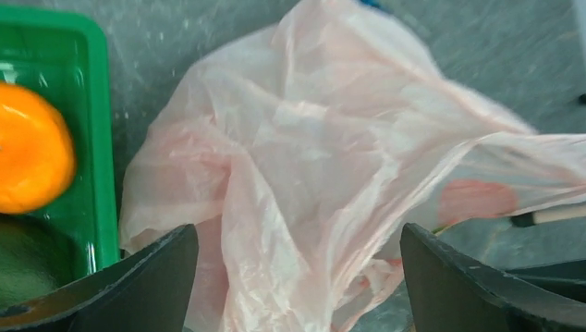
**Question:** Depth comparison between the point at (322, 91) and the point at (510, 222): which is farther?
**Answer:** point at (510, 222)

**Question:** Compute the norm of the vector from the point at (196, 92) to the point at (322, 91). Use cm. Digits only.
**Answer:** 9.8

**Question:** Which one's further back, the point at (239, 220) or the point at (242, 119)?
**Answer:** point at (242, 119)

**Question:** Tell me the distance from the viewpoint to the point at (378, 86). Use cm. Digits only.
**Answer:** 31.5

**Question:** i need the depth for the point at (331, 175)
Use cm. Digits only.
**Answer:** 28.8

